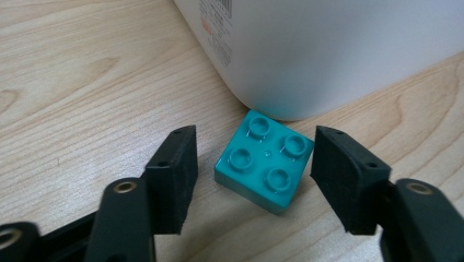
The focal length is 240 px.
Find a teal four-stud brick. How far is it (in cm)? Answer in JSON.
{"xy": [265, 166], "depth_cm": 9.3}
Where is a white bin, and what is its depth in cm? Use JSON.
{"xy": [328, 49], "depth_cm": 6.7}
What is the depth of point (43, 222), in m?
0.096
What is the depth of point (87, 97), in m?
0.122
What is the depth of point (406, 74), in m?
0.125
